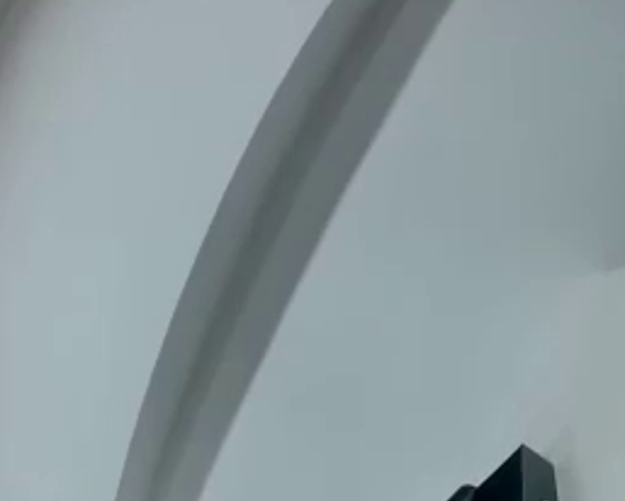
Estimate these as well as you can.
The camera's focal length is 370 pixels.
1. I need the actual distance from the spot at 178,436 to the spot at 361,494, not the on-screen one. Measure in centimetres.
approximately 49.5 centimetres
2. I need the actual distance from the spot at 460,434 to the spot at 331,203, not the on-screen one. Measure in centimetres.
approximately 55.8 centimetres
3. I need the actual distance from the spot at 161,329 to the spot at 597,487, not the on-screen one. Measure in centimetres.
approximately 77.5 centimetres
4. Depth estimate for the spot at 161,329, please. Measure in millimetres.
approximately 724 millimetres
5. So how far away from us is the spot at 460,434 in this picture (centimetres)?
approximately 63.9 centimetres
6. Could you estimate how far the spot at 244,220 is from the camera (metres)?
approximately 0.815 metres
